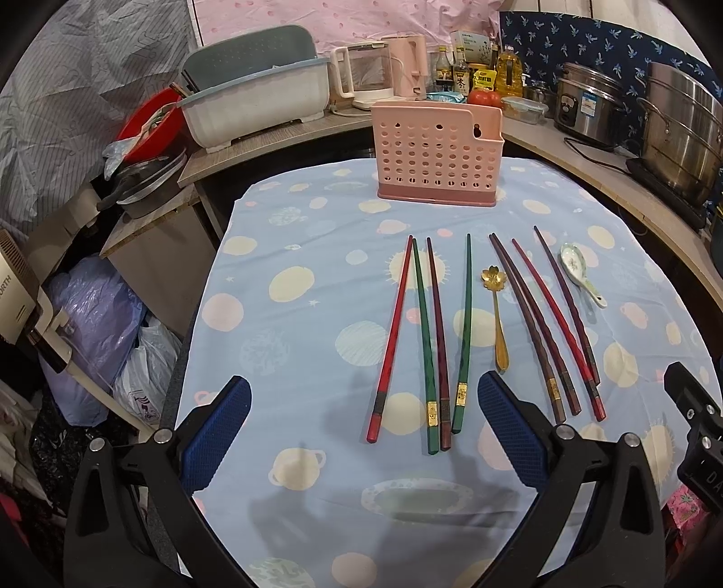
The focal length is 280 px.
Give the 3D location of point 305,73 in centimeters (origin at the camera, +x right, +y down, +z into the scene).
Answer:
(-14.1, -54.9, 52.3)

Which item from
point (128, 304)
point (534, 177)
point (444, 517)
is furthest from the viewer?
point (128, 304)

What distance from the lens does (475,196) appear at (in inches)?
14.81

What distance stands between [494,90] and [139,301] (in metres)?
1.507

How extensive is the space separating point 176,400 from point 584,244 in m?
0.535

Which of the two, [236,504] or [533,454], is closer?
[533,454]

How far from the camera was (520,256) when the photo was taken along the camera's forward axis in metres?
0.297

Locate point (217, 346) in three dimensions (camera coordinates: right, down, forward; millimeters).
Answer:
(-142, 52, 244)

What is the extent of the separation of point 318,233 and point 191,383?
0.244 meters

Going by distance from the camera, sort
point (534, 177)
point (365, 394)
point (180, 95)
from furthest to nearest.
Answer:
1. point (180, 95)
2. point (534, 177)
3. point (365, 394)

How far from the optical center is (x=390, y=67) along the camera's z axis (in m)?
0.656

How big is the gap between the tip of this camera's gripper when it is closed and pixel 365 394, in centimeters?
9.0

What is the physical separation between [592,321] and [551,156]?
46.0 centimetres

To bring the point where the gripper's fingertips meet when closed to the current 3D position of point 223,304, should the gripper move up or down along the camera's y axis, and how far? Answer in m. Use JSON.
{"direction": "up", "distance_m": 0.023}

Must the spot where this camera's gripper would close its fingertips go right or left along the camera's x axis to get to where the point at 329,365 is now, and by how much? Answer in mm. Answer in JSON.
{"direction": "left", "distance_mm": 27}

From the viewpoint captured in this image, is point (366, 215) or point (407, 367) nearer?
point (407, 367)

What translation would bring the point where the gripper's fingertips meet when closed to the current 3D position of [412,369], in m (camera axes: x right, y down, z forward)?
(0.041, 0.027, 0.088)

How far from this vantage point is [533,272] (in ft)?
0.897

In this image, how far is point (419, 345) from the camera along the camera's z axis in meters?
0.234

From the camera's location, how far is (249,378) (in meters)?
0.225

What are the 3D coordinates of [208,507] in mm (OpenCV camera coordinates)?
(-120, 166, 143)

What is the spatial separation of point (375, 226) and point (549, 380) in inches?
10.85

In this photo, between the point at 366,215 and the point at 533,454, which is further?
the point at 366,215

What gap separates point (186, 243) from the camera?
2.137 ft

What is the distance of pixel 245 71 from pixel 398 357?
94.1 cm

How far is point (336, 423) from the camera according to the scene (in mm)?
194

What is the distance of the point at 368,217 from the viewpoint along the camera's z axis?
379 millimetres
